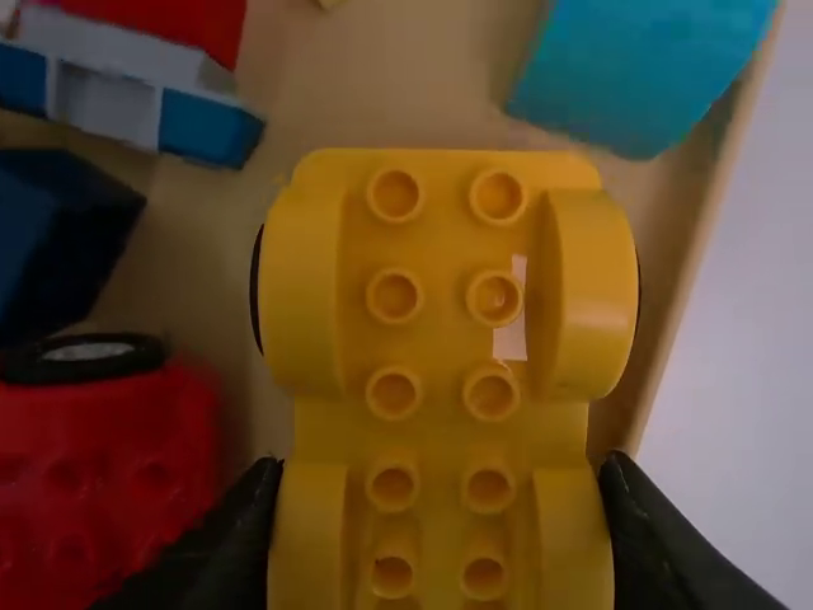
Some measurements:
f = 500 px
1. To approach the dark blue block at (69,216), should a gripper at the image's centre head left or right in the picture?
left
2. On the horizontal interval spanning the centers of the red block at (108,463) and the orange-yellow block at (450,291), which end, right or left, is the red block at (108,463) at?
left
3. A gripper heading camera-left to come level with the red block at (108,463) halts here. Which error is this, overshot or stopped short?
stopped short
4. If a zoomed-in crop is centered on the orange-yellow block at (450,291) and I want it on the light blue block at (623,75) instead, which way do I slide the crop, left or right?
right
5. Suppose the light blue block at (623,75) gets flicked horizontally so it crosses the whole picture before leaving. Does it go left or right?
left
